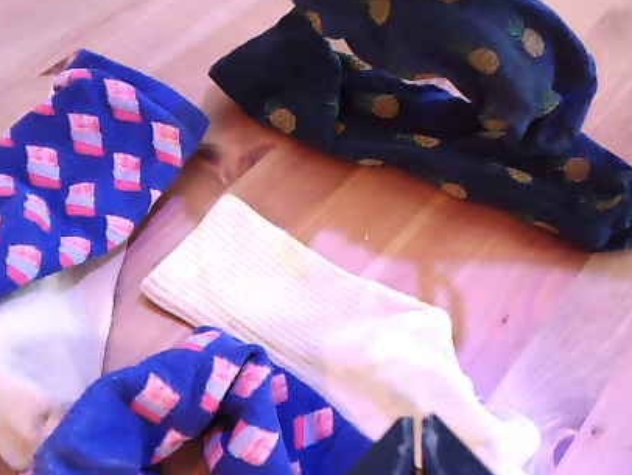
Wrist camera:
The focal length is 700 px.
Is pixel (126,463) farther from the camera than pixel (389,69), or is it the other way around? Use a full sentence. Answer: In terms of distance to the camera, between pixel (126,463) and pixel (389,69) the larger belongs to pixel (389,69).
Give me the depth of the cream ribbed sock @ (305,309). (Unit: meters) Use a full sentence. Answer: Measured from the camera, the cream ribbed sock @ (305,309) is 0.365 m away.
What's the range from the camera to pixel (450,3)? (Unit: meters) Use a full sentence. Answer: Pixel (450,3) is at a depth of 0.321 m.
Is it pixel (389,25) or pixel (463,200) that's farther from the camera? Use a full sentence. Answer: Depth comparison of pixel (389,25) and pixel (463,200): the farther is pixel (463,200).
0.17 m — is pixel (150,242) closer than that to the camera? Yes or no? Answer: no
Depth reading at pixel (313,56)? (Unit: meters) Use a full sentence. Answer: The estimated depth of pixel (313,56) from the camera is 0.409 m.
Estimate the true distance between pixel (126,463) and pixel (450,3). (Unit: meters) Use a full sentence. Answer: As the crow flies, pixel (126,463) to pixel (450,3) is 0.236 m.
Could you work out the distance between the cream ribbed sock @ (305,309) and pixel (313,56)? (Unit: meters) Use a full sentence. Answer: Measured point to point, the cream ribbed sock @ (305,309) and pixel (313,56) are 0.145 m apart.
